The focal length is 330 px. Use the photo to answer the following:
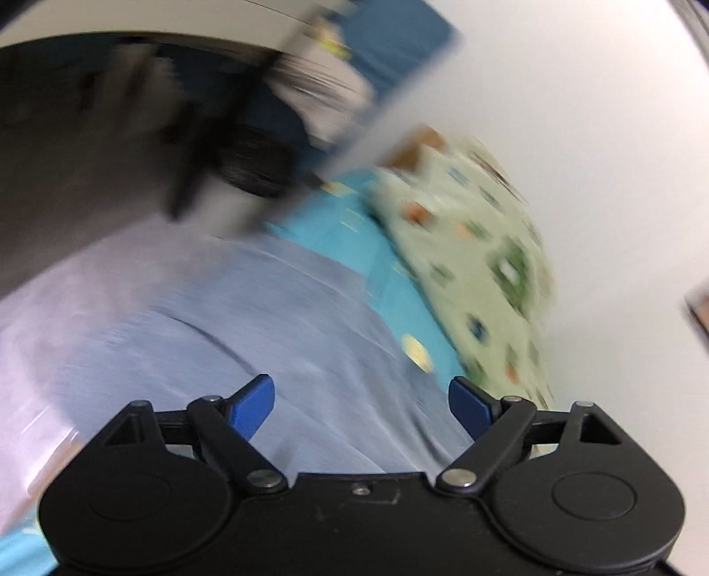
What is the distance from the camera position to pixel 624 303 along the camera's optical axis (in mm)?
1100

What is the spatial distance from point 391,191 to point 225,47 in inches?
22.79

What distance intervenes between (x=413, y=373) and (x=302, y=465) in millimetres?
260

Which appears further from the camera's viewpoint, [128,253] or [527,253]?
[527,253]

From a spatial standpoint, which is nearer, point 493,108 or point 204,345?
point 204,345

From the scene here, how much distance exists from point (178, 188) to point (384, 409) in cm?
71.0

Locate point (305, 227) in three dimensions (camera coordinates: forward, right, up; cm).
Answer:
(57.4, -10.3, 13.5)

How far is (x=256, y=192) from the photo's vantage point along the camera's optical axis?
740 mm

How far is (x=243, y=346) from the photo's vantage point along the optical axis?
341 mm

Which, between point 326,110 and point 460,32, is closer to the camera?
point 326,110

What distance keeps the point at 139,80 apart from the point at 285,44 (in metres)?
0.801

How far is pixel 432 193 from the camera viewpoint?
0.721 metres

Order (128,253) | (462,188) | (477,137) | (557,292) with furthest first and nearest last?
(557,292), (477,137), (462,188), (128,253)

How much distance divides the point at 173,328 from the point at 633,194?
148.1 centimetres

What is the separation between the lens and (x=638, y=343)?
36.15 inches

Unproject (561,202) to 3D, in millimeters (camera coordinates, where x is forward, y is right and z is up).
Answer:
(1057, 762, 387)

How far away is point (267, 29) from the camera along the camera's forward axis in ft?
1.195

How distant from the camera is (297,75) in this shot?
64.8 cm

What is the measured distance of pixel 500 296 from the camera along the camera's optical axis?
74.6 cm

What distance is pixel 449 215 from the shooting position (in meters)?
0.712

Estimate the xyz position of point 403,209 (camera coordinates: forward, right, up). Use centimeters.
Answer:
(66.8, 8.4, 19.7)

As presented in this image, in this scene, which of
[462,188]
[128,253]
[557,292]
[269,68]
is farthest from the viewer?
[557,292]

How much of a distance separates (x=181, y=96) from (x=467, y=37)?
1102 mm
